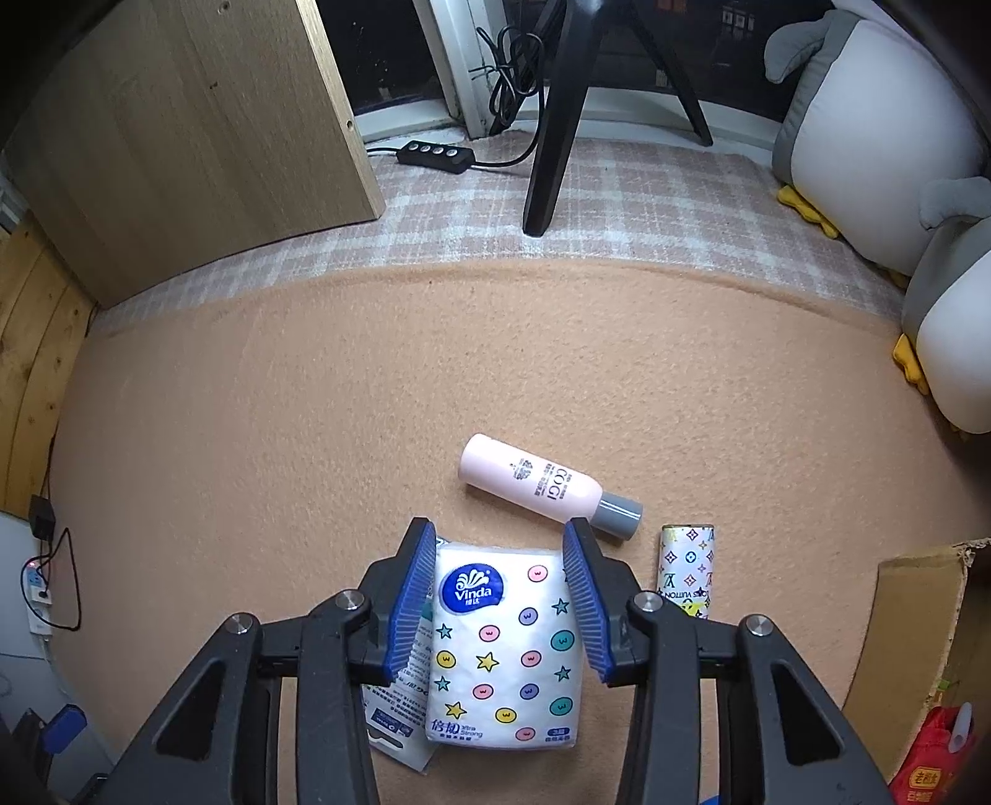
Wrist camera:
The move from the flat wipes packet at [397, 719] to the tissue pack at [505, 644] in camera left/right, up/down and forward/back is 0.05m to the right, 0.06m up and 0.02m back.
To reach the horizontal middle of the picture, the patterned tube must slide left.
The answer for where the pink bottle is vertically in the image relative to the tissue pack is up.
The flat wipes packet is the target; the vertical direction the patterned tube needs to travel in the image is down.
